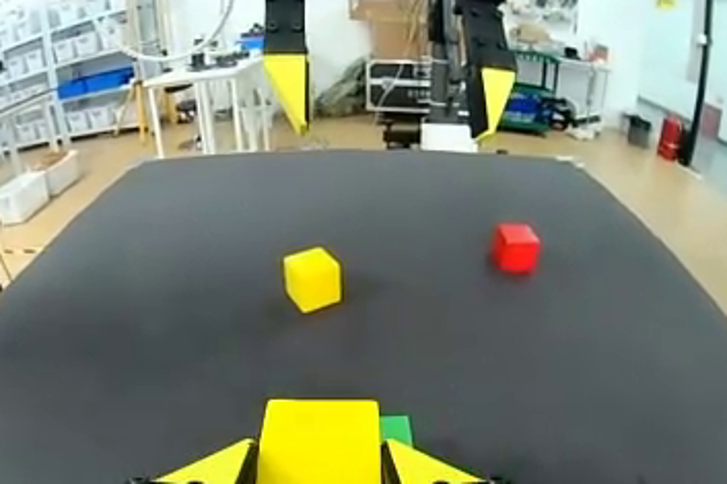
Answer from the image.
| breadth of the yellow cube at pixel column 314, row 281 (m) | 0.039 |
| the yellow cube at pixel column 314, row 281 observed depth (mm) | 299 |
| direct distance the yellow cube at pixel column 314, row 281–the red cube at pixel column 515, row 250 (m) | 0.166 |
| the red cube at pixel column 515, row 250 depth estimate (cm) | 33.0 |
